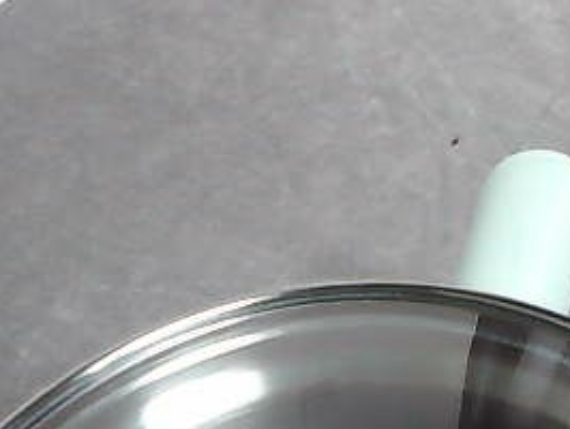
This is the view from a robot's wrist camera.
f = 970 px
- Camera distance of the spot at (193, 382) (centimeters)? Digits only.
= 18.9
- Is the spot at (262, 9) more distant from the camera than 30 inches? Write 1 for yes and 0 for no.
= 0
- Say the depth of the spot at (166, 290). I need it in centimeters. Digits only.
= 39.9
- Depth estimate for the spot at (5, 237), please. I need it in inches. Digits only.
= 17.1
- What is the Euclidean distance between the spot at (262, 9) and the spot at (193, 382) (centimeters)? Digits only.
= 39.1
